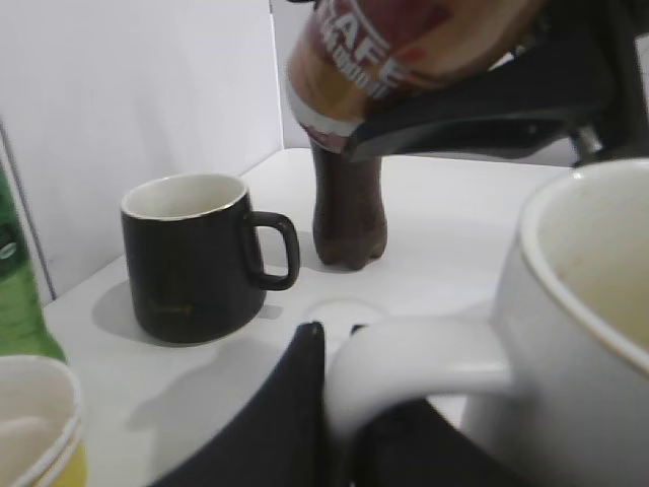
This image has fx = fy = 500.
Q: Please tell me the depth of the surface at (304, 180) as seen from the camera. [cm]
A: 59.3cm
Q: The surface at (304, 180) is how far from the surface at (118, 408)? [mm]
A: 363mm
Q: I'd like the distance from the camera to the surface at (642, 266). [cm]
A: 11.1cm
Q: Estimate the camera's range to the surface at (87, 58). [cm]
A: 38.7cm
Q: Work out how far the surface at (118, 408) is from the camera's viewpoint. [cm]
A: 27.8cm
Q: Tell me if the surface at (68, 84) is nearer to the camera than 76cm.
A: yep
